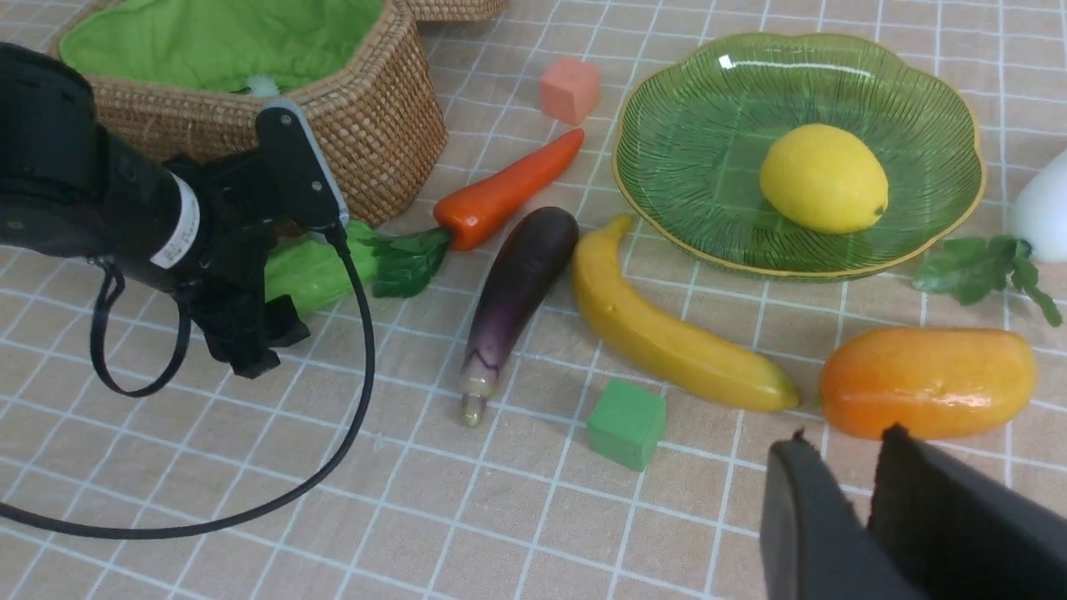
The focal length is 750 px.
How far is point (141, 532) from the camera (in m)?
0.449
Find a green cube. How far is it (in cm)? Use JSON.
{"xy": [628, 419], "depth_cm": 42.8}
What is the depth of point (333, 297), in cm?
53.4
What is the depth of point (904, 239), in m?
0.512
